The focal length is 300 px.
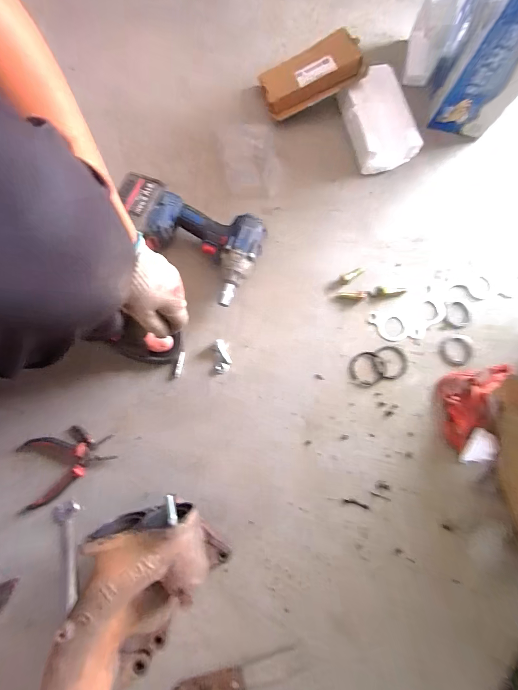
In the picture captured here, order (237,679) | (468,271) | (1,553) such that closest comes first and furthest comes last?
(237,679) < (1,553) < (468,271)

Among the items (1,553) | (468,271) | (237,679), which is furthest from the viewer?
(468,271)

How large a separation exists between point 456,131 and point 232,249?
0.57 metres

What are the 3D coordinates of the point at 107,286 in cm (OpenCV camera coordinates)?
(-8.0, -3.1, 15.8)

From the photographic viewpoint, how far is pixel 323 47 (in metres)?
0.60

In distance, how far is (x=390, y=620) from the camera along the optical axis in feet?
1.56

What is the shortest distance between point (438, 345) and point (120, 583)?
0.60 metres

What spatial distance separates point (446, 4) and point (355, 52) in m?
0.21

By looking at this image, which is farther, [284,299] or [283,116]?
[283,116]

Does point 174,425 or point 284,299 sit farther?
point 284,299

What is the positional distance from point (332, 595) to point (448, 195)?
0.77 meters

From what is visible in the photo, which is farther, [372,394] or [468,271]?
[468,271]

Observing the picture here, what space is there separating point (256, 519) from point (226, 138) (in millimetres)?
729

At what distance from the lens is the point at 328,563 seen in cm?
46.5

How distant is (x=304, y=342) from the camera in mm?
548

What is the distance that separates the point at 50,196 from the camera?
0.12 meters

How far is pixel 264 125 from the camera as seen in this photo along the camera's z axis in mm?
624

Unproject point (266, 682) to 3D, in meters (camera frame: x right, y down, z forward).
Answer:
(0.010, 0.484, 0.426)

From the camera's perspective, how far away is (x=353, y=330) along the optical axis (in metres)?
0.56

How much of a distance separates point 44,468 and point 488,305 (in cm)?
85.3

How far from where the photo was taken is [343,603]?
1.494 ft

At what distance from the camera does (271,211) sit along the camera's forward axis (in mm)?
600

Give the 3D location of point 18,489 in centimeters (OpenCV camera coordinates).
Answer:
(-39.3, 23.6, 48.7)
